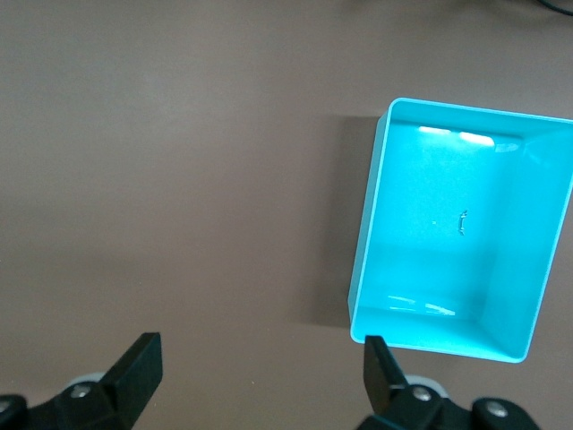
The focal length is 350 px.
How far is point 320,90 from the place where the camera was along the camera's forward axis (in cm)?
51.3

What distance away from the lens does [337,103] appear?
0.52 m

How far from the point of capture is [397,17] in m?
0.49

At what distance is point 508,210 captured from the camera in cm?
53.0

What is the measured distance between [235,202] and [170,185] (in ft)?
0.35

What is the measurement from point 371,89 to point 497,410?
19.16 inches

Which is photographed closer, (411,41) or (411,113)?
(411,113)

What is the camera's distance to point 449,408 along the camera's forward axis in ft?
0.34

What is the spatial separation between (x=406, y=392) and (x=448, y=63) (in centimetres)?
52.4

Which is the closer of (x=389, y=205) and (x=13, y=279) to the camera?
(x=389, y=205)

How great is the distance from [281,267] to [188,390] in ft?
0.91

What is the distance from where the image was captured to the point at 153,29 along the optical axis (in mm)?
505

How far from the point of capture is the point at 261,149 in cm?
52.9

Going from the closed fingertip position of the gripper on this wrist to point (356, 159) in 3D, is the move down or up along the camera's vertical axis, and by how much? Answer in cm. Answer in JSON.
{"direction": "up", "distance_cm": 14.6}

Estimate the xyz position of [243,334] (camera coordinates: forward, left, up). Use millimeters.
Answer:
(580, 75, -198)

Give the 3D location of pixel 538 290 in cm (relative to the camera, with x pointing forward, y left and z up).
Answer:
(45.3, -33.0, -9.8)

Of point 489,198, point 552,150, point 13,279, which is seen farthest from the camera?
point 13,279

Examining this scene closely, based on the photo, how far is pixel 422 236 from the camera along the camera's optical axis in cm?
54.4

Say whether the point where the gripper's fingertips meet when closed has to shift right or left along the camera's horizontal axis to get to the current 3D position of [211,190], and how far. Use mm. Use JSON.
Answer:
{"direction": "left", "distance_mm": 109}

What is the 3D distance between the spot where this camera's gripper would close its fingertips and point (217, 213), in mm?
402

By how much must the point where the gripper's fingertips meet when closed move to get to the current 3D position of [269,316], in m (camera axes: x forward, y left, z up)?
(0.410, 0.022, -0.106)

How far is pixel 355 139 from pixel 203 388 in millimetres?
490

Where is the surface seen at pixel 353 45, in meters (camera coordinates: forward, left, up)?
(0.502, -0.094, 0.249)

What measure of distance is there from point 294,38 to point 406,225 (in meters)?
0.33

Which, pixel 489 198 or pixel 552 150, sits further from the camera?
pixel 489 198

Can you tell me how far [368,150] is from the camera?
52.6 centimetres

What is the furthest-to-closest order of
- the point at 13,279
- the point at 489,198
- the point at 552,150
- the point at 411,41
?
the point at 13,279, the point at 489,198, the point at 411,41, the point at 552,150
